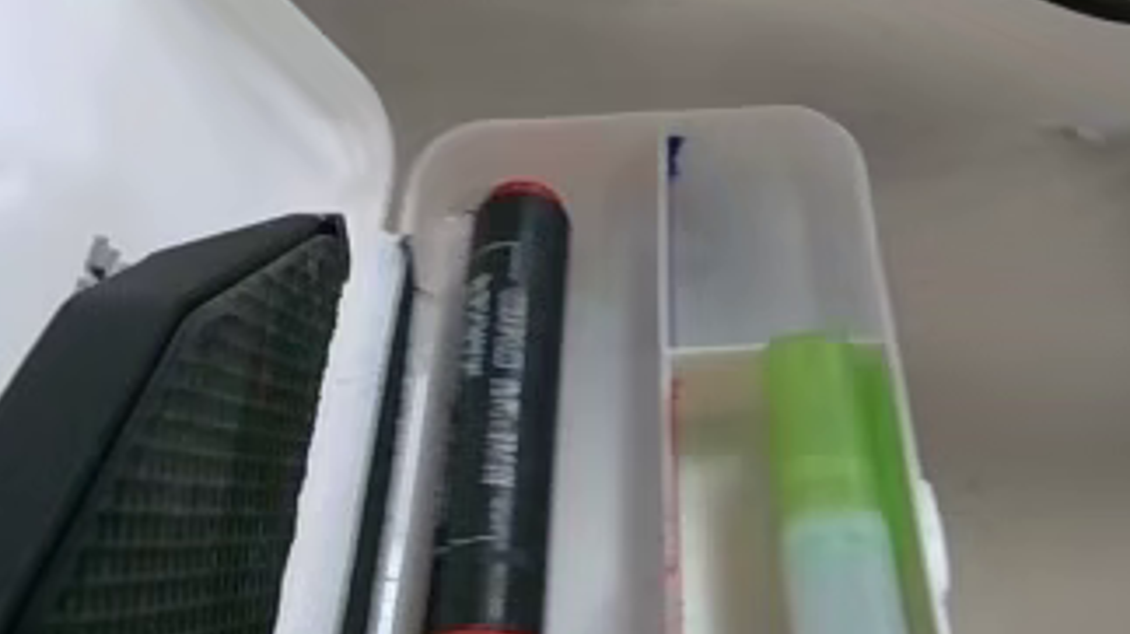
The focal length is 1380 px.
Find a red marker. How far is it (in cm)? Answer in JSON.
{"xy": [484, 562], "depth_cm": 19.4}
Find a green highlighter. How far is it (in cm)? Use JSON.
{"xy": [844, 628], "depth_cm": 18.1}
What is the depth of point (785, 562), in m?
0.191
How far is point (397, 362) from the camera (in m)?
0.230
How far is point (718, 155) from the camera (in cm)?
26.6
